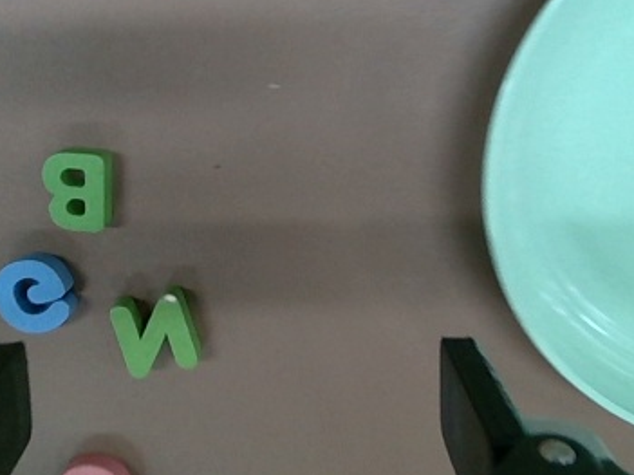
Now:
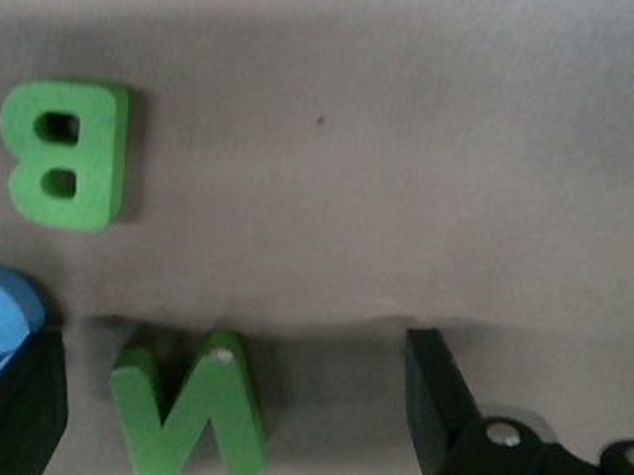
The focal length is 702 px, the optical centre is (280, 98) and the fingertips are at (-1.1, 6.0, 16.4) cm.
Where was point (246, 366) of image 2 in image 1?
[185, 303]
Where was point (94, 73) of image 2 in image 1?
[91, 145]
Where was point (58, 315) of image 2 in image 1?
[81, 279]
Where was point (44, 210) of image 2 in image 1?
[68, 222]
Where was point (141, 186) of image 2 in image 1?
[122, 206]
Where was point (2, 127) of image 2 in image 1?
[43, 177]
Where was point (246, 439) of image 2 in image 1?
[187, 345]
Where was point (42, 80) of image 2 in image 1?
[63, 152]
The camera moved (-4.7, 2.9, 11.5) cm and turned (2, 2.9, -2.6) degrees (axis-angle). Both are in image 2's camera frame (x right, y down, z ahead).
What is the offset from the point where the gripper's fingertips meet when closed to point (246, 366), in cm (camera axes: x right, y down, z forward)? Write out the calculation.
Same point in image 1: (185, 303)
Lens distortion: small
Corrected for the turn = (185, 303) rotated by (-2, -2.9, 2.6) degrees = (137, 326)
Shift in x = 137 - 246 = -109 px
Pixels from centre = 137 - 280 = -143 px
Depth = (focal length × move right - pixels from centre × move ahead) / shift = (702 × (-4.7) - (-143) × 11.5) / (-109) = (-3299.4 - (-1644.5)) / (-109) = -1654.9 / (-109) = 15.2 cm
Right of the camera = (x - centre x) × depth / focal length = (246 - 280) × 15.2 / 702 = -0.7 cm
Down from the camera = (y - centre y) × depth / focal length = (366 - 98) × 15.2 / 702 = 5.8 cm
From the fingertips = (right, down, depth) - fingertips = (-0.7, 5.8, 15.2) - (-1.1, 6.0, 16.4) = (0.4, -0.2, -1.2) cm
Between the fingers? yes
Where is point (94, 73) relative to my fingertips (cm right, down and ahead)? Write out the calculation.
Same point in image 1: (91, 145)
Lens distortion: small
Corrected for the turn = (91, 145) rotated by (-2, -2.9, 2.6) degrees = (49, 161)
Shift in y = 161 - 73 = 88 px
Pixels from centre = 161 - 98 = 63 px
Depth = (focal length × move down - pixels from centre × move ahead) / shift = (702 × 2.9 - 63 × 11.5) / 88 = (2035.8 - 724.5) / 88 = 1311.3 / 88 = 14.9 cm
Right of the camera = (x - centre x) × depth / focal length = (94 - 280) × 14.9 / 702 = -3.9 cm
Down from the camera = (y - centre y) × depth / focal length = (73 - 98) × 14.9 / 702 = -0.5 cm
From the fingertips = (right, down, depth) - fingertips = (-3.9, -0.5, 14.9) - (-1.1, 6.0, 16.4) = (-2.8, -6.5, -1.5) cm
Between the fingers? no
